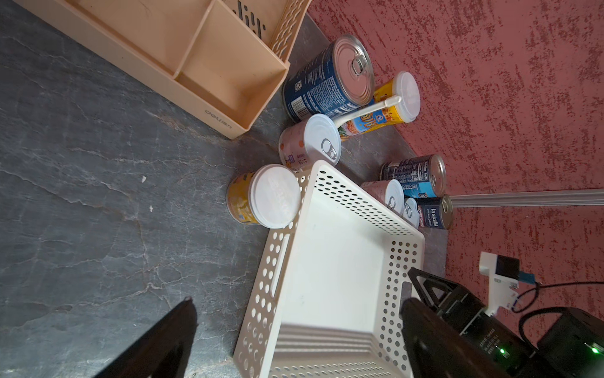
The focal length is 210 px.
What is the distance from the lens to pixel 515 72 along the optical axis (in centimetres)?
40.6

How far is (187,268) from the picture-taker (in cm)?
23.7

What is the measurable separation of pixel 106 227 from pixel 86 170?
5.1 cm

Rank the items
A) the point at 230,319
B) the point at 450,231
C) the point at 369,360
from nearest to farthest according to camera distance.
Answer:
the point at 230,319 < the point at 369,360 < the point at 450,231

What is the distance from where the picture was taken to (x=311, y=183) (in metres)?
0.26

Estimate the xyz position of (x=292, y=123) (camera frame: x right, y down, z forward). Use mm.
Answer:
(-17, -101, 355)

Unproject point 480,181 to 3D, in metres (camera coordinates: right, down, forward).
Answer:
(0.597, -0.025, 0.725)

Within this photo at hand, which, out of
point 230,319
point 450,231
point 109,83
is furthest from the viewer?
point 450,231

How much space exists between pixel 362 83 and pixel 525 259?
782mm

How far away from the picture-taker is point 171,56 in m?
0.21

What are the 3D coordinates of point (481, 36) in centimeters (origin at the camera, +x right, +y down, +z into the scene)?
(31.0, -24.7, 37.3)

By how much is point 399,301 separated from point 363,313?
7.6 cm

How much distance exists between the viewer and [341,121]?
0.36 metres

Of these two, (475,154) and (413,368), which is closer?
(413,368)

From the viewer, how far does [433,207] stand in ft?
1.54

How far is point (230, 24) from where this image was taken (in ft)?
0.65

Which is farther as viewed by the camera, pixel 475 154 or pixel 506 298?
pixel 475 154

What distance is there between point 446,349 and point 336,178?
0.779 feet

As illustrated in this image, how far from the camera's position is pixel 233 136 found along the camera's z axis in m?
0.26

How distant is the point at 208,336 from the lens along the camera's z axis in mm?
247

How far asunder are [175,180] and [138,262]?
0.08 m

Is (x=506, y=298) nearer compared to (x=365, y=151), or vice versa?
(x=506, y=298)

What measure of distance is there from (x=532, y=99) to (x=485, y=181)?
0.35 metres
